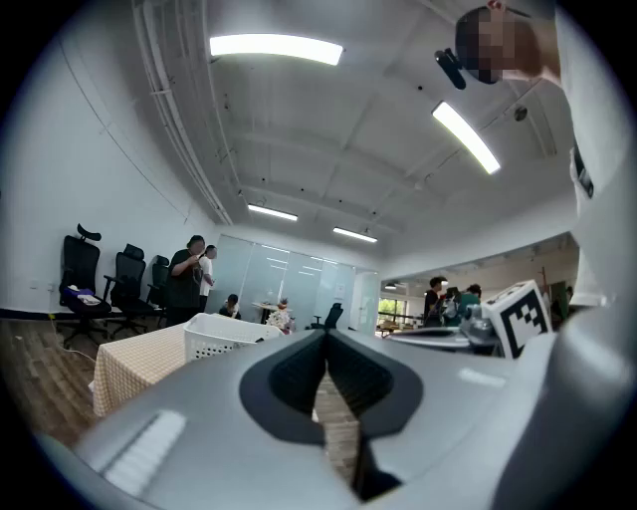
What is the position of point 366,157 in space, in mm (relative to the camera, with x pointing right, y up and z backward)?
(863, 1832, -2499)

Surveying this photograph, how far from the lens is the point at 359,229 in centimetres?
478.8

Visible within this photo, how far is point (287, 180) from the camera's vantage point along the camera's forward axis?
3.391 m

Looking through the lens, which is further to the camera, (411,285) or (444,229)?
(411,285)

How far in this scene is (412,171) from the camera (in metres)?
2.412

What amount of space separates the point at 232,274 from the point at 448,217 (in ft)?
18.300

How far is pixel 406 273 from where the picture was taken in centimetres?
384.0

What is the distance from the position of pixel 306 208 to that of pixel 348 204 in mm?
1208

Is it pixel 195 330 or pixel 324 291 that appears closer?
pixel 195 330

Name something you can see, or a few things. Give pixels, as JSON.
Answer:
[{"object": "long ceiling lamps", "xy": [276, 48]}]

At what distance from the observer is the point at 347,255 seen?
4.673 m

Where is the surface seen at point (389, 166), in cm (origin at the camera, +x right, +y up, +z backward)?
(135.0, 173.1, -257.3)

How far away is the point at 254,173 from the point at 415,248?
460.3 cm

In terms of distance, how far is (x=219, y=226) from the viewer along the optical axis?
151.72 inches

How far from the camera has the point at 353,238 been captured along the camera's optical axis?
191.74 inches

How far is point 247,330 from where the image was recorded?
0.558 metres

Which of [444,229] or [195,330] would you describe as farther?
[444,229]

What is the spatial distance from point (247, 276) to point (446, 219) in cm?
518.4
